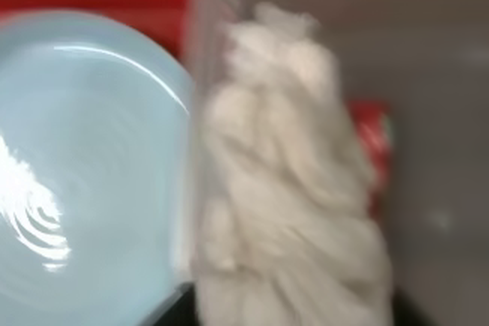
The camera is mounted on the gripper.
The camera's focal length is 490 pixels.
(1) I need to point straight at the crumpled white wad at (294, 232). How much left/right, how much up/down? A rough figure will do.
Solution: Pointing the fingers straight at the crumpled white wad at (294, 232) calls for a shift of 0 cm right and 2 cm up.
